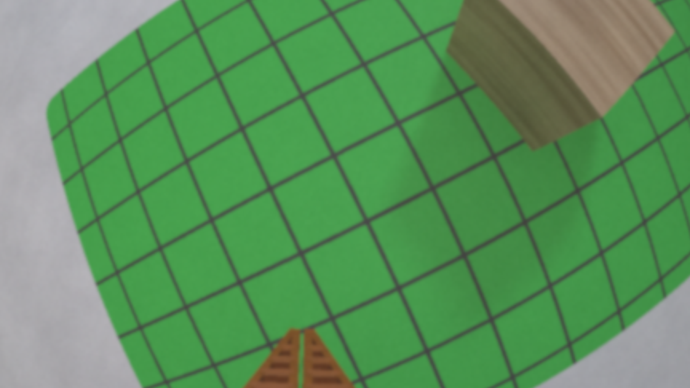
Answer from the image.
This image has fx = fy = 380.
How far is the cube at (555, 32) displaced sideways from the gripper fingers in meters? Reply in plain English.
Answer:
My estimate is 0.069 m right.
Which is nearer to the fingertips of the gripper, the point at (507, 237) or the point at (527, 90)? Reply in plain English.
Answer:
That would be the point at (507, 237).
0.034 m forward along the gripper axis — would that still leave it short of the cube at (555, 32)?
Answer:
no
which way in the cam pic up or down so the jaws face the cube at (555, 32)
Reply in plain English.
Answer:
Needs to go up.
